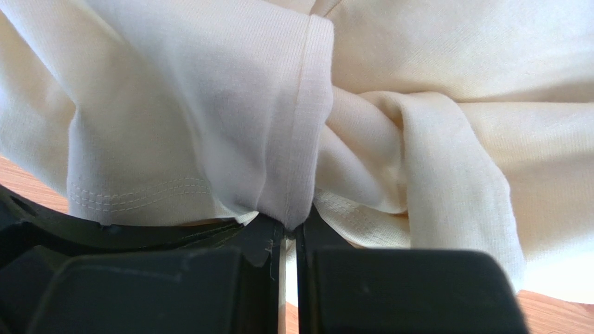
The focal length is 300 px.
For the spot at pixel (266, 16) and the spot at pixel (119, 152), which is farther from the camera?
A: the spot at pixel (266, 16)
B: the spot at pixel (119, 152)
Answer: B
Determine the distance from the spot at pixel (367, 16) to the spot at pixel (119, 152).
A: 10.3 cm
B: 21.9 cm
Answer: A
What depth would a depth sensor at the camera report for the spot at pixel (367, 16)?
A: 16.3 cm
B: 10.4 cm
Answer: B
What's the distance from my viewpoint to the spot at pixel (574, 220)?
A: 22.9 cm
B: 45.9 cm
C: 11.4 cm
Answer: C
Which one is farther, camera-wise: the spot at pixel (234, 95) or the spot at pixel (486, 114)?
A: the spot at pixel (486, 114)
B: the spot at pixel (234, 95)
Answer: A
